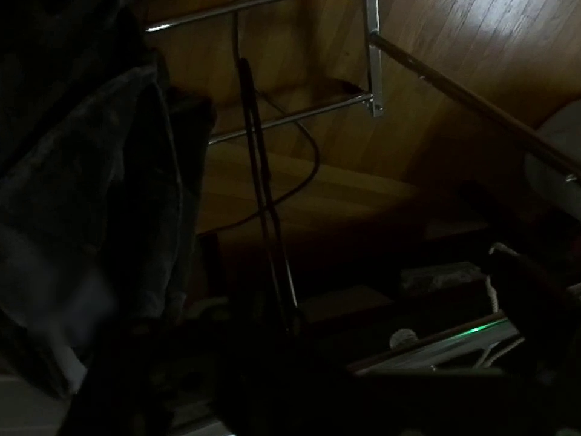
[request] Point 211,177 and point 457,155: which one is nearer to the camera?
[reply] Point 211,177.
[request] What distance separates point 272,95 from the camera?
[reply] 109.1 cm.
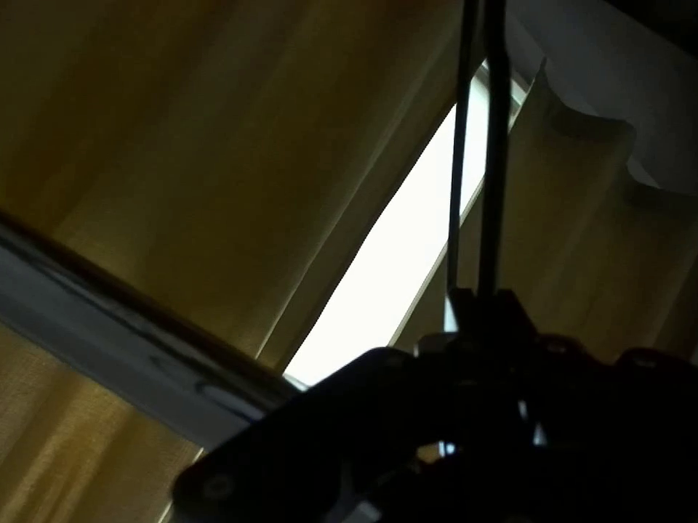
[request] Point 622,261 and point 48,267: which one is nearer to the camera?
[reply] Point 48,267.
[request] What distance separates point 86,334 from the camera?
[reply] 14.0 cm.
